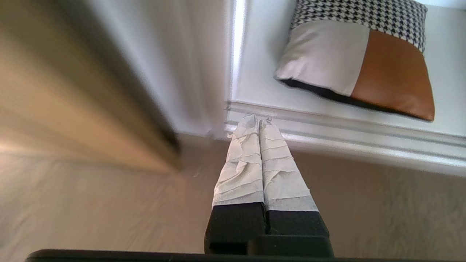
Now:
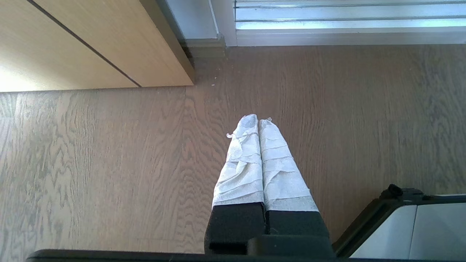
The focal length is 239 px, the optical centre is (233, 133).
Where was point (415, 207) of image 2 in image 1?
out of view
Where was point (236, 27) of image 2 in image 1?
[225, 128]
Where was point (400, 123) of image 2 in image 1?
[365, 239]
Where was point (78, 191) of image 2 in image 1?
out of view
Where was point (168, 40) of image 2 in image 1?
[158, 152]
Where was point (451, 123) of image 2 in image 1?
[409, 245]
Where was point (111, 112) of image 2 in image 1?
[89, 186]
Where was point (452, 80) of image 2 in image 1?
[412, 203]
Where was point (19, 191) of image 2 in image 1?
out of view
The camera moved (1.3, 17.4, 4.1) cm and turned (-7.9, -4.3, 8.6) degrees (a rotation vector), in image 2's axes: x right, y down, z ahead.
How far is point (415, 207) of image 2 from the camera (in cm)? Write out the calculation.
In image 1: out of view, so can't triangulate
Estimated depth ≈ 36.4 cm
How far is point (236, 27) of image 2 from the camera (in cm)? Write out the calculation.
In image 1: (225, 128)
Lens distortion: small
With the camera's turn undone = (225, 128) rotated by (7.9, 4.3, -8.6) degrees = (240, 95)
Disparity in y = 95 − 27 = 68 px
Pixels from centre = 95 − 133 = -38 px
Depth = (focal length × move down − pixels from centre × move ahead) ÷ disparity = (239 × 17.4 − (-38) × 4.1) ÷ 68 = (4158.6 − (-155.8)) ÷ 68 = 4314.4 ÷ 68 = 63.4 cm
